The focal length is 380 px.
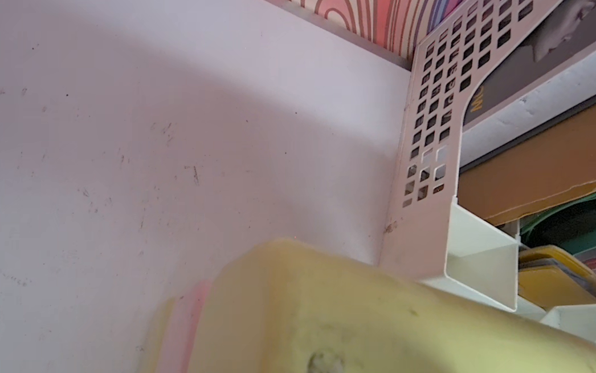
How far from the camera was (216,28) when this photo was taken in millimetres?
391

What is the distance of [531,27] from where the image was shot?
348 mm

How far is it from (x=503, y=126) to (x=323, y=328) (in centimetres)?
33.2

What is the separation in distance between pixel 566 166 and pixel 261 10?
317mm

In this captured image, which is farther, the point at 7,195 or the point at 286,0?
the point at 286,0

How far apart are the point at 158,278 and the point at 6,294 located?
9.7 centimetres

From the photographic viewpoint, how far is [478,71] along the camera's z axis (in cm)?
38.6

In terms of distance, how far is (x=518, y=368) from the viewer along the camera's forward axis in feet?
0.353

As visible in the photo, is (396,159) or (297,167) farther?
(396,159)

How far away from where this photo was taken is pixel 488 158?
387mm

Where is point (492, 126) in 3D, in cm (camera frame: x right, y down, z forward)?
(17.2, -4.8, 35.7)

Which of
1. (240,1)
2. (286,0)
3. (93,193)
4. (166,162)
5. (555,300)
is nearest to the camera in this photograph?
(93,193)

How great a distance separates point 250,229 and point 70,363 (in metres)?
0.164

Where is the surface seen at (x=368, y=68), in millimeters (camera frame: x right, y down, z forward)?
(83, -129, 476)

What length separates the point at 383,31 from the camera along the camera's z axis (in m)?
0.513

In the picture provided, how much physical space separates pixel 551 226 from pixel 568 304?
0.077 meters

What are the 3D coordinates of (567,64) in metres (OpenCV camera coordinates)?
(0.196, -0.082, 0.300)

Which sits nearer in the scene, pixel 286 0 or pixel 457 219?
pixel 457 219

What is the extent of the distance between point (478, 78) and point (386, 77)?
4.97 inches

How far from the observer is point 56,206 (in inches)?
10.62

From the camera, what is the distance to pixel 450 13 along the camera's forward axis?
1.606 ft

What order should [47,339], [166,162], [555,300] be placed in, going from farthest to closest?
[555,300], [166,162], [47,339]

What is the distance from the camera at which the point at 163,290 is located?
0.285m
